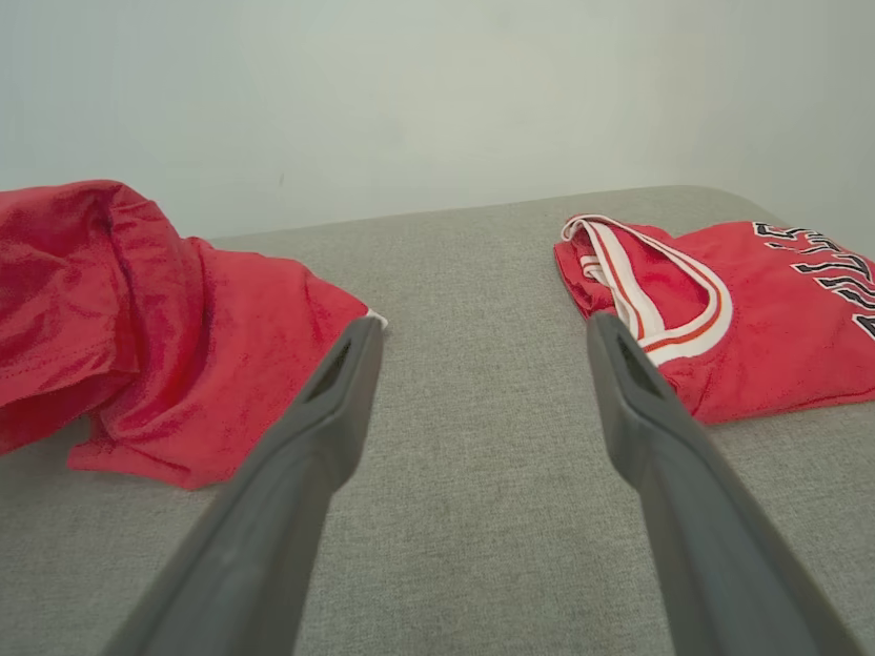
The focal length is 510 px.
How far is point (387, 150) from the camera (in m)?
0.632
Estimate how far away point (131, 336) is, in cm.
22.4
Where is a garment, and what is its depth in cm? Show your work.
Location: (117, 323)
Edge pixels: (92, 468), (155, 203)
Span in the image = sqrt((155 - 92)^2 + (468 - 203)^2) = 272 px
Real span ≈ 12.4 cm
Depth = focal length * real span / span in the image = 510 * 12.4 / 272 = 23.2 cm
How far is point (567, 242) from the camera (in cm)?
36.8
